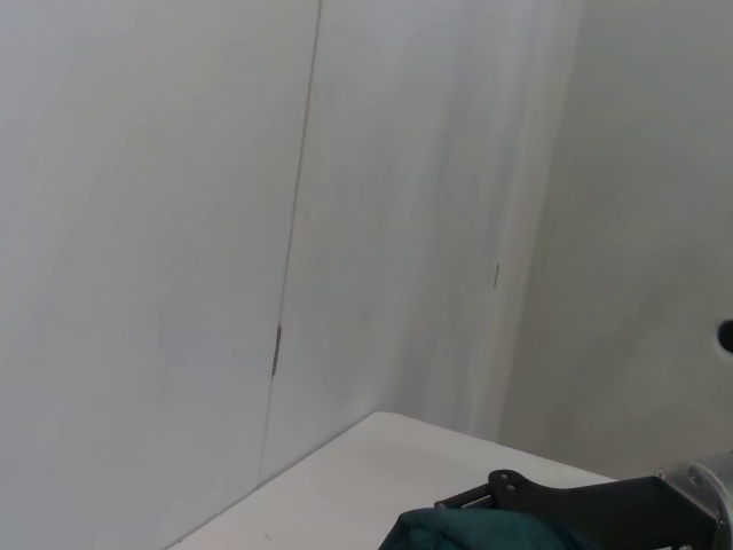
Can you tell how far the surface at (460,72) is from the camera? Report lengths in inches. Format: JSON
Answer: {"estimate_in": 32.9}
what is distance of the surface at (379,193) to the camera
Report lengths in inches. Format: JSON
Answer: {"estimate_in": 27.3}
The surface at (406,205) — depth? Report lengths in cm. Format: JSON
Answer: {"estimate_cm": 76.8}
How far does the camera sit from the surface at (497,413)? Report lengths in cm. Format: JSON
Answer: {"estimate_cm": 158.6}
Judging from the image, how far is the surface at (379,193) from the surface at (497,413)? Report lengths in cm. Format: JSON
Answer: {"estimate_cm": 101.7}
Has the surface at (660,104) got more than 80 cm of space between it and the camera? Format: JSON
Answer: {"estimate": true}
